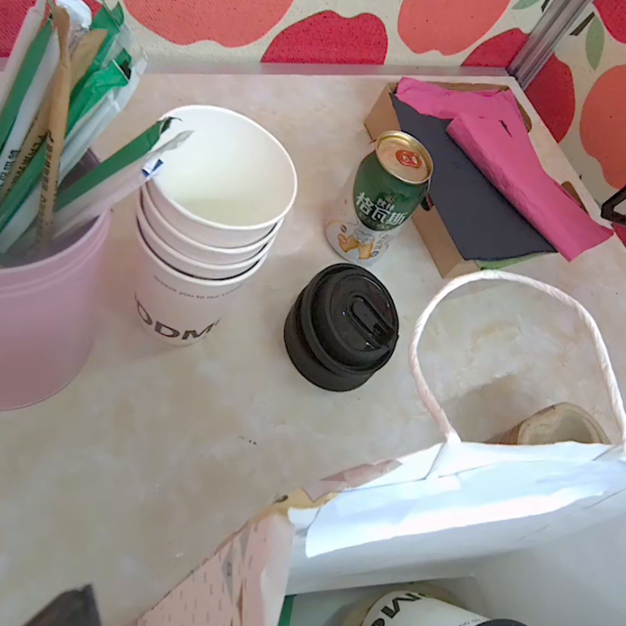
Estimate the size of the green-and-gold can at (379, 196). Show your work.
True size ~ 12.0 cm
Edges: (337, 251), (420, 143)
Apparent size = sqrt((420 - 337)**2 + (251 - 143)**2) = 136 px
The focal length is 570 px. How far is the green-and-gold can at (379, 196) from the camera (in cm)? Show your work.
Depth = focal length * true size / apparent size = 570 * 12.0 / 136 = 50.3 cm
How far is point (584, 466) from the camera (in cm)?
22.2
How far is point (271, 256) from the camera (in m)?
0.519
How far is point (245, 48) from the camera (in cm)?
65.0
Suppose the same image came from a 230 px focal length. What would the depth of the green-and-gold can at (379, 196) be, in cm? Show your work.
Depth = focal length * true size / apparent size = 230 * 12.0 / 136 = 20.3 cm
